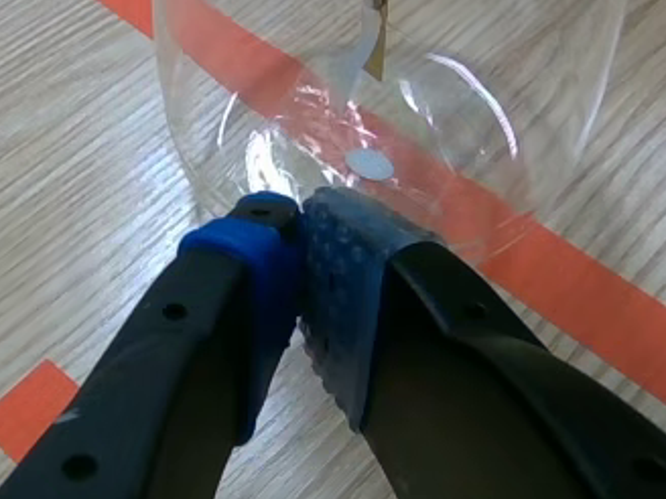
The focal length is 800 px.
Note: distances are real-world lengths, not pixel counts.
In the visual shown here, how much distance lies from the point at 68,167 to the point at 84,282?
0.037 metres

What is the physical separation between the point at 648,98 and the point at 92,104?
147mm

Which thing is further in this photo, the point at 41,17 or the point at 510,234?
the point at 41,17

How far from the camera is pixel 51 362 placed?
0.172 m

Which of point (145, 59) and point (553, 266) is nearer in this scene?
point (553, 266)

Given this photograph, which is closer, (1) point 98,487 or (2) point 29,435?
(1) point 98,487

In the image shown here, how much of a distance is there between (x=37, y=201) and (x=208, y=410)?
12.5cm

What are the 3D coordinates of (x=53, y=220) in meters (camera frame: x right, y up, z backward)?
(-0.069, 0.007, -0.193)

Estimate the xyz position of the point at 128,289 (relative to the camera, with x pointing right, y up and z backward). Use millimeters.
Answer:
(-47, -9, -182)

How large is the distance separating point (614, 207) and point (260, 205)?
105 mm

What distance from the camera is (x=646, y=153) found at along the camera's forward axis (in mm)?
203

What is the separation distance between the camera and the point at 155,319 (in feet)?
0.294

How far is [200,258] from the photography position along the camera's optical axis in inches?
4.09

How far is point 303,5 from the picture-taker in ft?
0.420

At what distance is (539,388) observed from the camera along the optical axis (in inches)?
3.17

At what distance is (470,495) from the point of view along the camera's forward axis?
0.090m

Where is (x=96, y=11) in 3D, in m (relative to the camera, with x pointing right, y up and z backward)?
(-0.073, 0.073, -0.235)

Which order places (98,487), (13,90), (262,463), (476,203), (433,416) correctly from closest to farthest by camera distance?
1. (98,487)
2. (433,416)
3. (262,463)
4. (476,203)
5. (13,90)

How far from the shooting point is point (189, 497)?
8.5 cm

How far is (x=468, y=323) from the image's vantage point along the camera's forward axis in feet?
0.303

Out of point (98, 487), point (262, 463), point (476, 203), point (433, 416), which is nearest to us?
point (98, 487)

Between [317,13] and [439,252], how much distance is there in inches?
1.94
